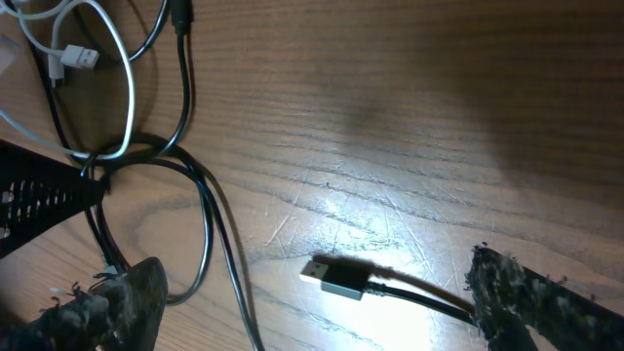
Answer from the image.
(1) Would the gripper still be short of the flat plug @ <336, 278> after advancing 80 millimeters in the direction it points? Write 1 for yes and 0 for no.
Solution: 0
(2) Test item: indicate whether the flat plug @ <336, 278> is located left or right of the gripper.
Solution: Right
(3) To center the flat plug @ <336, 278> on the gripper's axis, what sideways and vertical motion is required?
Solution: 14 millimeters to the right; 46 millimeters down
